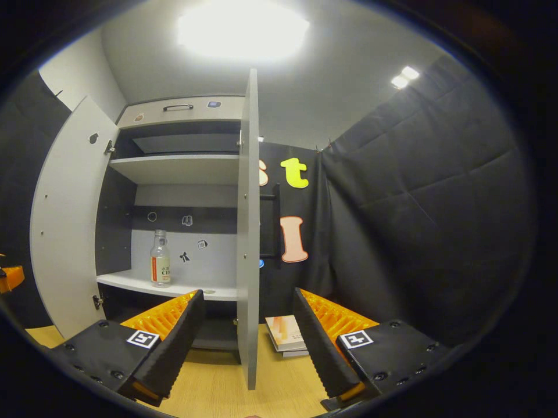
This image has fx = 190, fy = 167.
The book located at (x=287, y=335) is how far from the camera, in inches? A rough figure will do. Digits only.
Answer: 21
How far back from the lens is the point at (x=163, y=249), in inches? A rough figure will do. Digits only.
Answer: 20
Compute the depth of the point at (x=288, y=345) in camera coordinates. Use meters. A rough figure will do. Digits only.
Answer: 0.48
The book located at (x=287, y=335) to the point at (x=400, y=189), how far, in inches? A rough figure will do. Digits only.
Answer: 33
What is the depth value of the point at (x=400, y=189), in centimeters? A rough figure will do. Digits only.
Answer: 75
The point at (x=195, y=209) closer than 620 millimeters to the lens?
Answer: no
